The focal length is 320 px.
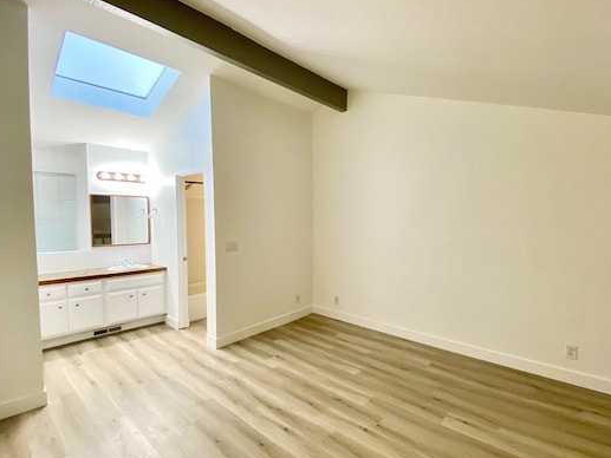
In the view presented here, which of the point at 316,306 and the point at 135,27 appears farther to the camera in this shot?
the point at 316,306

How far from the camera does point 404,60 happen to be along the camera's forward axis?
2.49m

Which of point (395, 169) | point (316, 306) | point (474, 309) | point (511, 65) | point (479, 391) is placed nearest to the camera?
point (511, 65)

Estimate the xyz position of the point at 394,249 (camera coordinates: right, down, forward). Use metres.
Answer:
(1.10, 0.26, 3.87)

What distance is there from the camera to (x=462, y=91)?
9.57 ft

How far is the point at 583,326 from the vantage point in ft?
8.59

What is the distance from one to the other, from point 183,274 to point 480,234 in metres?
3.58

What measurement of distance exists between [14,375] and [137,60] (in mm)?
3117

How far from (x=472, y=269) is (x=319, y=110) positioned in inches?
115

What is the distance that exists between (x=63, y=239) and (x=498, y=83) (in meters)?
5.12

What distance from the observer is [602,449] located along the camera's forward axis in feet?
6.27

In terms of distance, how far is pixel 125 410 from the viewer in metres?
2.59

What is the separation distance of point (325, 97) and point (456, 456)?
3.56 m

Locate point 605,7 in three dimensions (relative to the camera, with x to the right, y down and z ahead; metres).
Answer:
(1.19, -0.88, 1.22)

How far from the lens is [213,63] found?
3.28 meters

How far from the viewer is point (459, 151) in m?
3.31

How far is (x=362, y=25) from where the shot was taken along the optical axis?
2.03 meters

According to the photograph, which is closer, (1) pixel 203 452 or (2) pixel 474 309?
(1) pixel 203 452

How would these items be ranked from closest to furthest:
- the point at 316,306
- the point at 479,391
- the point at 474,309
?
the point at 479,391
the point at 474,309
the point at 316,306

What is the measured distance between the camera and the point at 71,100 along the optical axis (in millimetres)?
3613

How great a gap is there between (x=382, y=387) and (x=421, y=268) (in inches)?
57.3

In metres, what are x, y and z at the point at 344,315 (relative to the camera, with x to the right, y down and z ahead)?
(0.56, 1.21, 4.42)

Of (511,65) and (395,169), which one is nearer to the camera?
(511,65)
